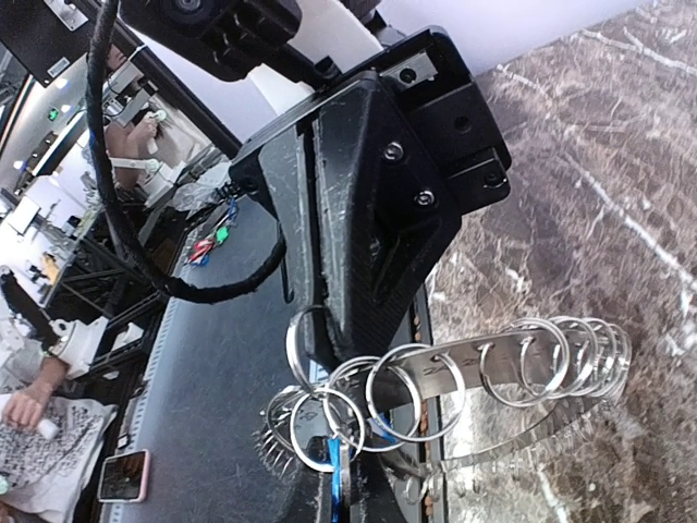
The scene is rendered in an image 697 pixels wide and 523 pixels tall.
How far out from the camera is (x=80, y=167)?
2.893 m

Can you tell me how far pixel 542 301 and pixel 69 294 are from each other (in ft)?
11.009

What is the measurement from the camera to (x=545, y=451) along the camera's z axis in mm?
195

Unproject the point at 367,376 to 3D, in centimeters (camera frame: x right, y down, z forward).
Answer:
(0.7, 2.7, 8.7)

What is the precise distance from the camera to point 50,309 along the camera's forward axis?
7.757 ft

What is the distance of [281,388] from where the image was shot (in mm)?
366

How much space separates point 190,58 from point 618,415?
286mm

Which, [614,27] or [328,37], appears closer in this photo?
[328,37]

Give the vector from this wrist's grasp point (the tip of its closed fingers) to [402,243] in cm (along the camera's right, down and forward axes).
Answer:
(2.1, -5.8, 3.0)

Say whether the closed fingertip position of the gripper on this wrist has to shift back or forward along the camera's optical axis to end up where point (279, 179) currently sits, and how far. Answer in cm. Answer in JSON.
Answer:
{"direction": "forward", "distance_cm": 2.0}

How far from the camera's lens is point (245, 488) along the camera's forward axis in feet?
1.018

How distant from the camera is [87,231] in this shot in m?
2.830

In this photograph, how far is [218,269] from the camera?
615 mm

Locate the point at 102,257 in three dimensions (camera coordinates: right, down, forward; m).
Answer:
(-2.133, -0.043, 2.932)

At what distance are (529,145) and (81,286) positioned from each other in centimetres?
343.0

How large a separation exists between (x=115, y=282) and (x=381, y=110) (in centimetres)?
358.7

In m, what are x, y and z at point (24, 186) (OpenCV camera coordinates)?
(-2.939, -0.708, 2.594)

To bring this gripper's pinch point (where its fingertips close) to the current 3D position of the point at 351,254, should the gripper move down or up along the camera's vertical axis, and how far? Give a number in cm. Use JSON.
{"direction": "up", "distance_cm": 5.4}

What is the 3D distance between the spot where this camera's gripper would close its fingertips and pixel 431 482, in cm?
18.3

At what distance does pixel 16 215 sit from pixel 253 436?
3.435 meters

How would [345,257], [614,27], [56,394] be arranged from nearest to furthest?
[345,257], [614,27], [56,394]

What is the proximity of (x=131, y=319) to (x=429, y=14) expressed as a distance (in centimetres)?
80.9

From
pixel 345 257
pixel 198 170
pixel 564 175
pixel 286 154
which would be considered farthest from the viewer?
pixel 198 170

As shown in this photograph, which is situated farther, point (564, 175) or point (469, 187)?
point (564, 175)

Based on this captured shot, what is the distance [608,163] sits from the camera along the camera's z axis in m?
0.283

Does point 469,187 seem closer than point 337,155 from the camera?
No

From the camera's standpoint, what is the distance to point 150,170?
3.699 ft
